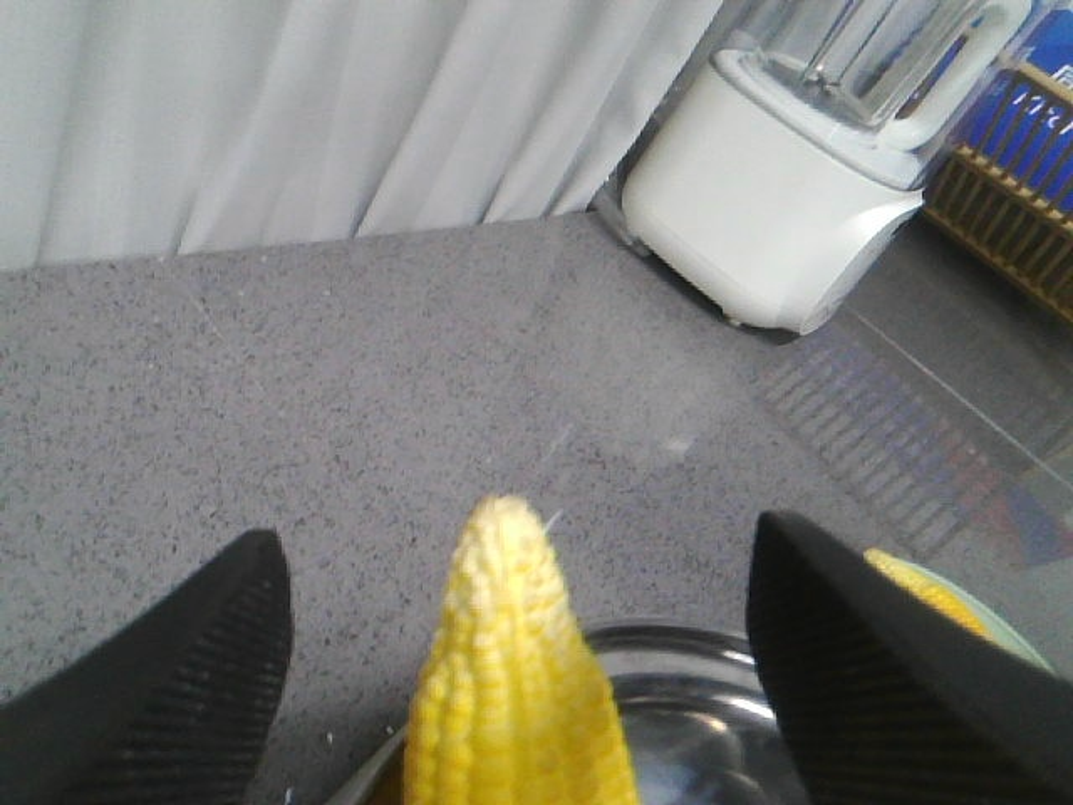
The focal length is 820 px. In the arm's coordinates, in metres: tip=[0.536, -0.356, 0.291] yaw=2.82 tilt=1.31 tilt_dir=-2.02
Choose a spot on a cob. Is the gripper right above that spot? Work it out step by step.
Cob: pixel (515, 725)
Where the gripper would land: (440, 668)
Gap right in the picture ~ 0.013 m
Gap up in the picture ~ -0.007 m
Picture right, in the arm's axes = (cos(yaw), sin(yaw)) = (cos(2.82), sin(2.82)) = (-0.949, 0.316)
Picture up, in the arm's axes = (-sin(yaw), cos(yaw)) = (-0.316, -0.949)
Move = gap right * picture right + gap up * picture up = 0.013 * (-0.949, 0.316) + (-0.007) * (-0.316, -0.949) = (-0.010, 0.011) m
New position = tip + move = (0.536, -0.356) + (-0.010, 0.011) = (0.526, -0.345) m
Length of the move = sqrt((-0.010)**2 + 0.011**2) = 0.015 m
Lined up (within 0.02 m)? 0.015 < 0.02, so yes
